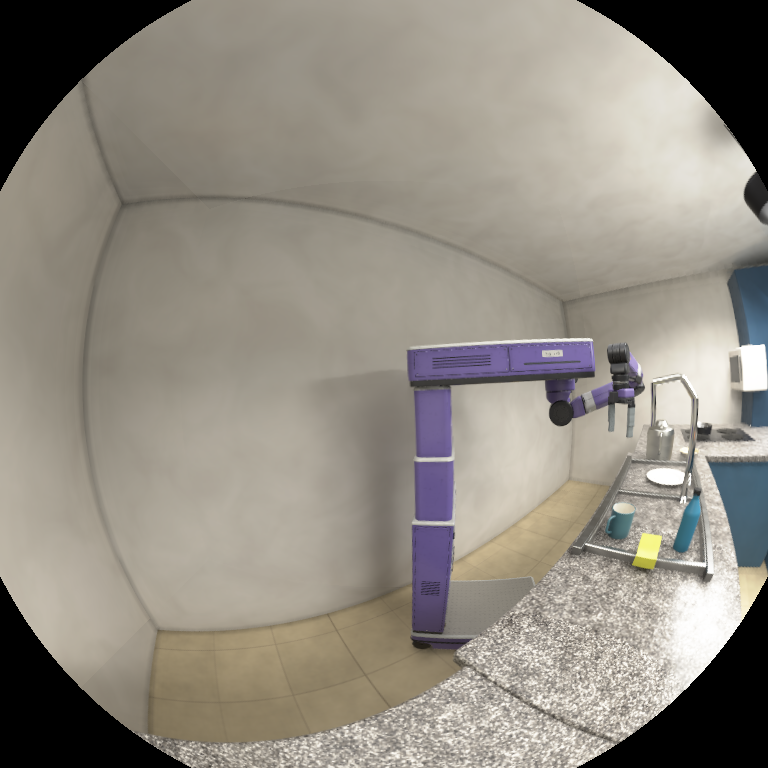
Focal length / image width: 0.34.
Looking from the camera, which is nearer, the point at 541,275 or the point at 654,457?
the point at 654,457

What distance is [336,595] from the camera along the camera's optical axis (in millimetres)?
1275

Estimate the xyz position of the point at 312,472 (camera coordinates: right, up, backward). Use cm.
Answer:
(-37.9, -46.9, -128.2)

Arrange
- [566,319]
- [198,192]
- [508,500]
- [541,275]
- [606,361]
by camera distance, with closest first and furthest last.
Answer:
1. [198,192]
2. [508,500]
3. [541,275]
4. [606,361]
5. [566,319]

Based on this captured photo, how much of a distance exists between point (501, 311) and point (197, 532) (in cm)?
279.8

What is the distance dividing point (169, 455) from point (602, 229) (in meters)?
3.191

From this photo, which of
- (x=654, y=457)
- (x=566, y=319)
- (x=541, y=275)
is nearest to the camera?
(x=654, y=457)

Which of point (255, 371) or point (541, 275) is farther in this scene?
point (541, 275)

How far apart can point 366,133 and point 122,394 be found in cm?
168.9

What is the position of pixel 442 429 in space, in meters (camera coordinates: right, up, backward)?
(0.217, -0.168, -0.932)

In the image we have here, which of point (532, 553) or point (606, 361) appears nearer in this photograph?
point (532, 553)

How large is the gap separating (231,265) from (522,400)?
2578 millimetres

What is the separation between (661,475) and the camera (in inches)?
31.17

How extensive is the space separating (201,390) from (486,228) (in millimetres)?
2109

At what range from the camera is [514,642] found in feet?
1.031

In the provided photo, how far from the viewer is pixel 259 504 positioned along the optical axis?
44.34 inches

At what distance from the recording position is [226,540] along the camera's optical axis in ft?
3.312

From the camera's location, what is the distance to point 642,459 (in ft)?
3.431

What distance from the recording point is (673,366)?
1684mm

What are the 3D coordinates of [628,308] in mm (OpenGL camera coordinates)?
(3167, 978, -2183)

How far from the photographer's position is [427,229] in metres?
1.664

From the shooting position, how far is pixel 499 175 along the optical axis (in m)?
1.021

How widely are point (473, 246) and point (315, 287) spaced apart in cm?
140.5
